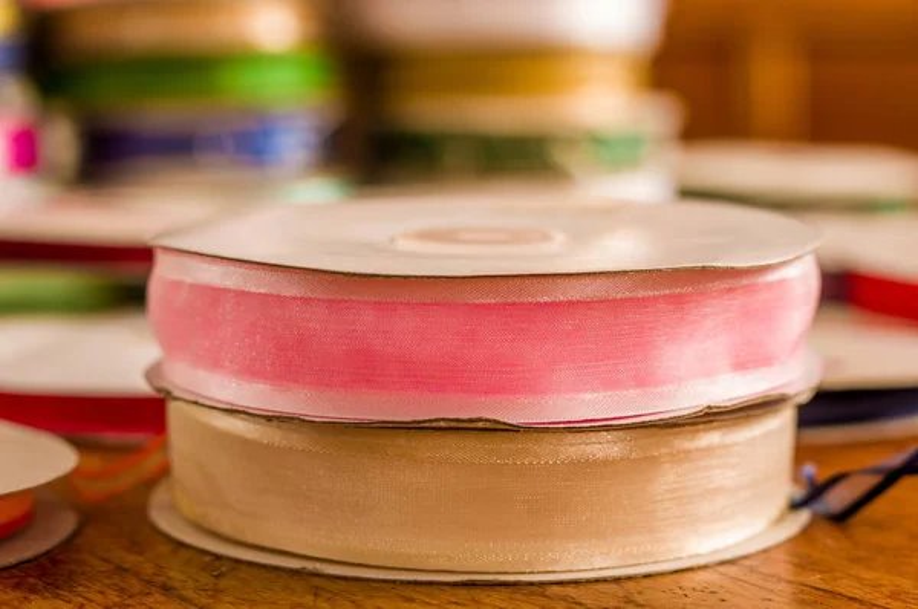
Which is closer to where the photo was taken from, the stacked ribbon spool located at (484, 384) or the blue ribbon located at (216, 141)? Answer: the stacked ribbon spool
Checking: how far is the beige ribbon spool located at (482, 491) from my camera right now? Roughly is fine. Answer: 0.38 meters
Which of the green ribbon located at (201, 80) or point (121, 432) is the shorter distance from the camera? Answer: point (121, 432)
